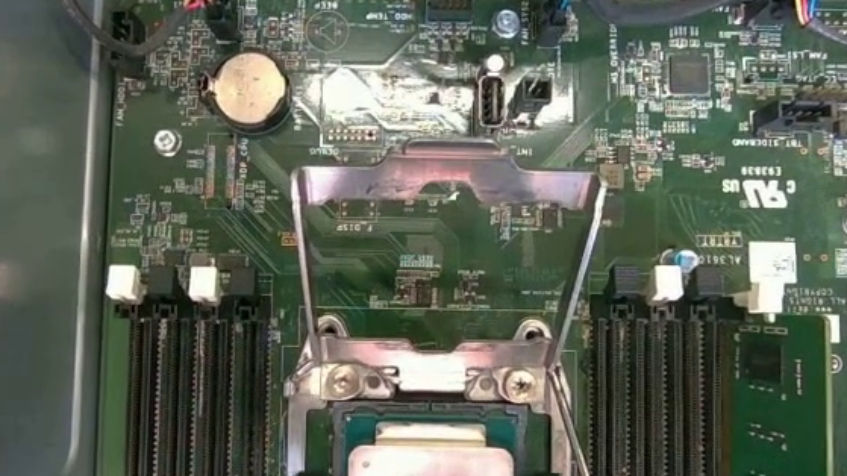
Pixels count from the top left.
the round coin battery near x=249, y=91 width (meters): 0.023
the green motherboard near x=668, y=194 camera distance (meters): 0.166
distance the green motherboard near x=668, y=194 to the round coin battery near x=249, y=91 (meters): 0.119
